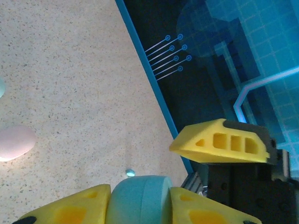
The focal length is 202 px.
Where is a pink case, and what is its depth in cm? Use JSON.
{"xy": [13, 142], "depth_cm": 27.0}
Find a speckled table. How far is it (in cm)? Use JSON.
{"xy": [74, 77], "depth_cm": 42.2}
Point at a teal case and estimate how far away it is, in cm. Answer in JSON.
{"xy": [139, 218], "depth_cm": 7.3}
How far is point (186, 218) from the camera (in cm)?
6.4
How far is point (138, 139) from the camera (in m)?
0.53
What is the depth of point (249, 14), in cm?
53.3
